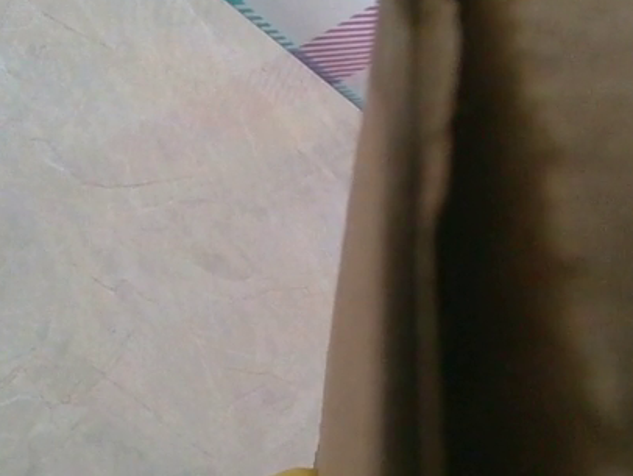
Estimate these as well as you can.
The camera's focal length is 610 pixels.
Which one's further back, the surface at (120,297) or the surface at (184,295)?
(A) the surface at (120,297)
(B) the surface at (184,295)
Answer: B
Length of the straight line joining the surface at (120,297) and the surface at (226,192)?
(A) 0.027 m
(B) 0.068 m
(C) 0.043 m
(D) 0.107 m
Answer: D
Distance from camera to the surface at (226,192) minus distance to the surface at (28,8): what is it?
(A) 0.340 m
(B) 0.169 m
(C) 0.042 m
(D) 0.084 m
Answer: D
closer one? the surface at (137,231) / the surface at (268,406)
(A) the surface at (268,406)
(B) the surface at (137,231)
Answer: B
